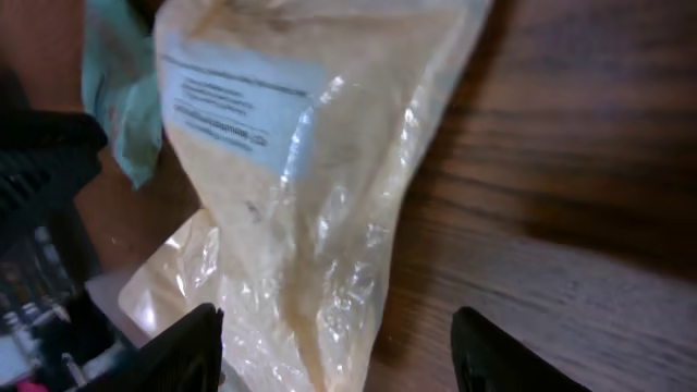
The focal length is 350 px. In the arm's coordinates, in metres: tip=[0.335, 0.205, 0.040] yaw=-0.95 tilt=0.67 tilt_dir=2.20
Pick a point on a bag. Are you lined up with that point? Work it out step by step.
Bag: pixel (308, 82)
Spot straight below the gripper: (431, 243)
Gap right in the image ≈ -0.028 m
Gap up in the image ≈ 0.058 m
Image right, in the arm's axes = (cos(yaw), sin(yaw)) = (cos(-0.95), sin(-0.95)) = (0.582, -0.813)
Image up, in the arm's axes = (-sin(yaw), cos(yaw)) = (0.813, 0.582)
Move = gap right × image right + gap up × image up = -0.028 × (0.582, -0.813) + 0.058 × (0.813, 0.582) = (0.031, 0.057) m
Goal = tip + move = (0.335, 0.205) + (0.031, 0.057) = (0.366, 0.262) m
Length of the move = √(0.031² + 0.057²) = 0.065 m
Lined up (within 0.02 m)? 0.065 ≥ 0.02, so no
